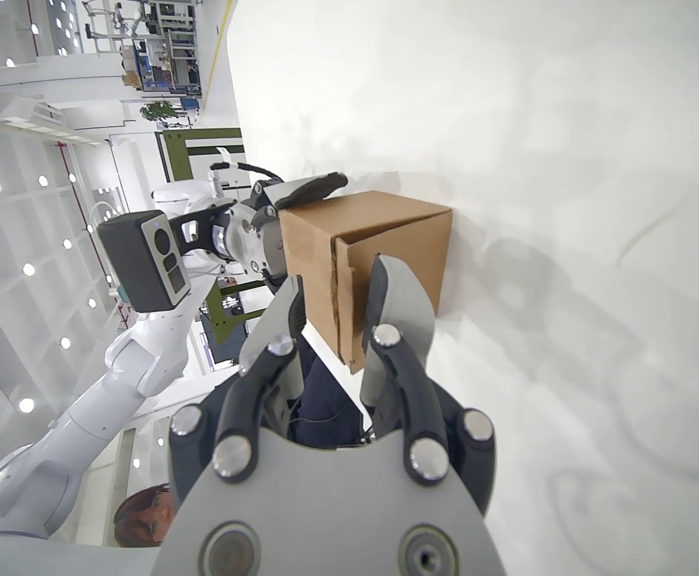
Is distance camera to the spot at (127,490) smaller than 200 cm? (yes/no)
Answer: no
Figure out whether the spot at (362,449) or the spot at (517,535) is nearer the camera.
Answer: Between the spot at (517,535) and the spot at (362,449), the one that comes first in depth is the spot at (362,449).
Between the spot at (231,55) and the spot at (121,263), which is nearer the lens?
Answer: Between the spot at (121,263) and the spot at (231,55), the one more in the foreground is the spot at (121,263).
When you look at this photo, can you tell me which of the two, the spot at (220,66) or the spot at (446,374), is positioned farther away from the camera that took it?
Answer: Between the spot at (446,374) and the spot at (220,66), the one that lies farther from the camera is the spot at (220,66).
